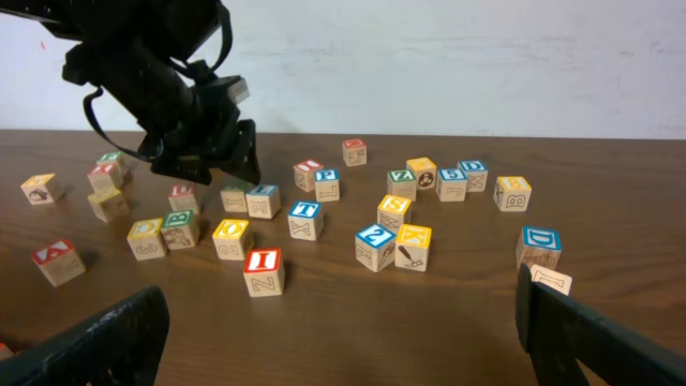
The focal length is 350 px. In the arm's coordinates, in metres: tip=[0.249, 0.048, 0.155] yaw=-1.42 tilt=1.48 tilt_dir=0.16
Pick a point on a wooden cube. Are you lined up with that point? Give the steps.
Wooden cube: pixel (58, 261)
Where the gripper would land if it went straight down: below the picture
Error right in the picture ≈ -0.282 m
Error up in the picture ≈ 0.186 m
Picture right, in the arm's axes = (cos(yaw), sin(yaw)) = (cos(-1.42), sin(-1.42)) = (0.150, -0.989)
Picture up, in the arm's axes = (-sin(yaw), cos(yaw)) = (0.989, 0.150)
Move = error right × picture right + error up × picture up = -0.282 × (0.150, -0.989) + 0.186 × (0.989, 0.150) = (0.142, 0.307) m
Goal = tip + move = (0.249, 0.048) + (0.142, 0.307) = (0.391, 0.355) m
Length of the move = √(0.142² + 0.307²) = 0.338 m
Lined up (within 0.02 m)? 0.338 ≥ 0.02, so no
